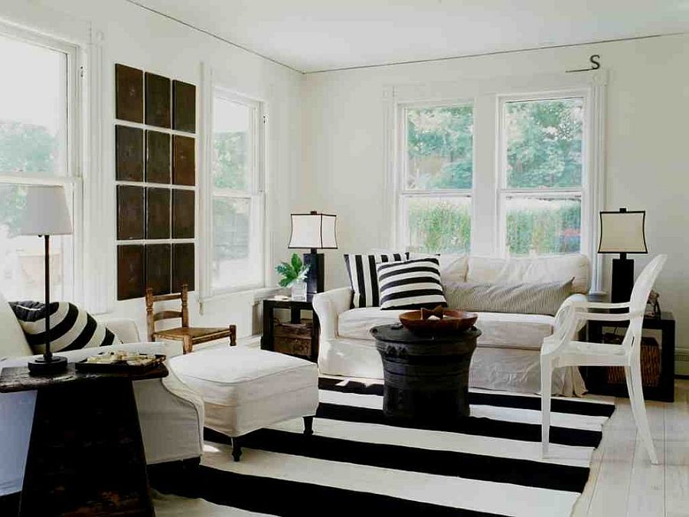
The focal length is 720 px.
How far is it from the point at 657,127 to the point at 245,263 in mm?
3292

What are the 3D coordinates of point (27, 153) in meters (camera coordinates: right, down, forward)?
(-1.71, -0.56, 3.86)

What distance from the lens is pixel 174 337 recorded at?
4.51 meters

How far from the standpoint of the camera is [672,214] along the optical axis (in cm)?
521

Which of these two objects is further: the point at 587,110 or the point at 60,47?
the point at 587,110

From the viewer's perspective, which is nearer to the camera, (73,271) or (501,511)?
(501,511)

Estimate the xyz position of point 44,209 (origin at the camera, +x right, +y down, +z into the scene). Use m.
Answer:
(-1.11, -0.18, 2.65)

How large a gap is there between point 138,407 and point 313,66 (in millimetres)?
4107

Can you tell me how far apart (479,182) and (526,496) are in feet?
10.8

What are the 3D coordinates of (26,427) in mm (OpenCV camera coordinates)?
(-1121, 594, 2529)

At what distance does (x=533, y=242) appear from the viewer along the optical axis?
5664 millimetres

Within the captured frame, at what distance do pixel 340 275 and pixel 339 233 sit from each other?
14.3 inches

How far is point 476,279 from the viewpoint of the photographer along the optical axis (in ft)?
17.6

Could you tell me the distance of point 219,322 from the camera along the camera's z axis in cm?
535

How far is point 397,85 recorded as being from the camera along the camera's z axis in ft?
19.8

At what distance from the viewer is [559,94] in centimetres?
552

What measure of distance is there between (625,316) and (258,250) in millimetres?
3202

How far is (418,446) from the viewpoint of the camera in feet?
11.5

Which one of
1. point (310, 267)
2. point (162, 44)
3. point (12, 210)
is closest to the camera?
point (12, 210)

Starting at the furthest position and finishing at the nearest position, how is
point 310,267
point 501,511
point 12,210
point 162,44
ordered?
point 310,267, point 162,44, point 12,210, point 501,511

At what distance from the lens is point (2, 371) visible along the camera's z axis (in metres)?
2.51

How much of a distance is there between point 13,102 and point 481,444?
2.99 metres

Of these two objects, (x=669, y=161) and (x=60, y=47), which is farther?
(x=669, y=161)
